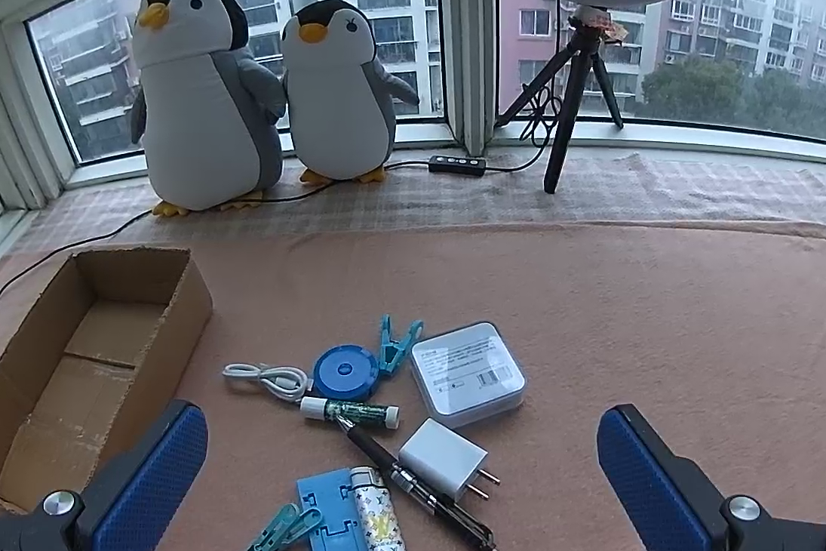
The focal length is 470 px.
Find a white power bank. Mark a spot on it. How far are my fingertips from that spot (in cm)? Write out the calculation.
Where the fingertips would meet: pixel (404, 398), depth ≈ 12.9 cm
White power bank: pixel (467, 374), depth ≈ 31.4 cm
Ahead = object depth - fingertip depth = 31.4 - 12.9 = 18.5 cm
Right of the fingertips ≈ 4.5 cm
Down from the fingertips ≈ 3.5 cm
Total distance = √(ahead² + right² + down²) = √(18.5² + 4.5² + 3.5²) = 19.4 cm
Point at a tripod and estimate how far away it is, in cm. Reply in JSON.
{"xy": [584, 44], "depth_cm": 44.5}
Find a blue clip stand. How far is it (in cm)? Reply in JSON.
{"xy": [337, 545], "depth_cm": 24.7}
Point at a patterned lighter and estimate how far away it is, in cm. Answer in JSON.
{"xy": [383, 538], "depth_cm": 24.3}
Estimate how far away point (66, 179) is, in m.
0.645
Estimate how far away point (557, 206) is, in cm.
49.3
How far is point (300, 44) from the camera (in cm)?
44.3
